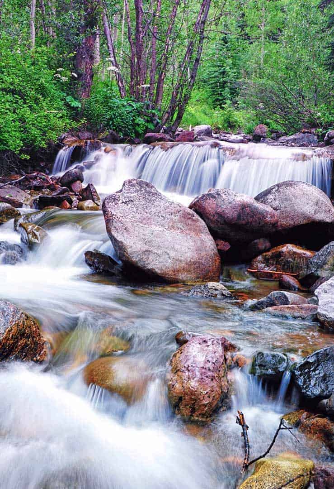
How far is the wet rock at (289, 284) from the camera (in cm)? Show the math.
Endpoints: (278, 283), (302, 287)
Physical span ≈ 36.5 cm
Apparent span = √((302 - 278)² + (287 - 283)²) = 24 px
Focal length ≈ 400 px
Distance from the camera = focal length × physical span / apparent span = 400 × 36.5 / 24 = 608.3 cm
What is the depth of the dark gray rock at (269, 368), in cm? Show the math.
Endpoints: (250, 366), (288, 366)
Physical span ≈ 33.3 cm
Apparent span = 288 - 250 = 38 px
Distance from the camera = focal length × physical span / apparent span = 400 × 33.3 / 38 = 350.5 cm
